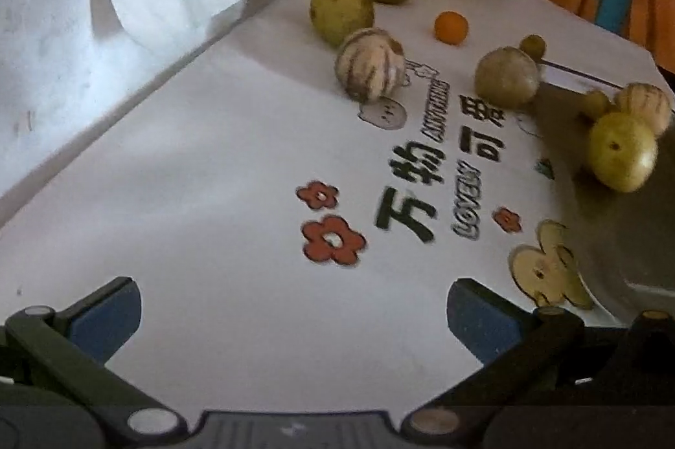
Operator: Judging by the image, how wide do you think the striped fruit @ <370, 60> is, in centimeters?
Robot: Approximately 4.6 centimetres.
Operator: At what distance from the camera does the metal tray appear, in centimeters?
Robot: Approximately 24.3 centimetres.
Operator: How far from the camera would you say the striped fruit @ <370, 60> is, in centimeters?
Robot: Approximately 29.8 centimetres.
